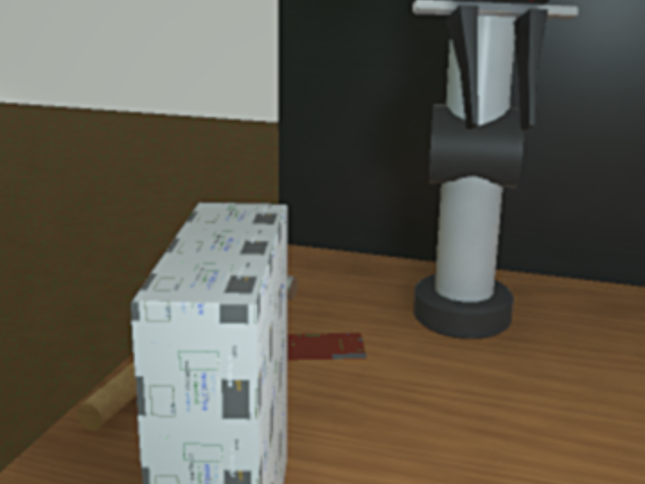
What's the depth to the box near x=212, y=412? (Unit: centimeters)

38.3

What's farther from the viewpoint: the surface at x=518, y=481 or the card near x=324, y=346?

card near x=324, y=346

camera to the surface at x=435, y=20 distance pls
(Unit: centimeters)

99.6

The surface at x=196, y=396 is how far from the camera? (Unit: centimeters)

38.0

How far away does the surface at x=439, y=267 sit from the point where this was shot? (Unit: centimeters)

79.8

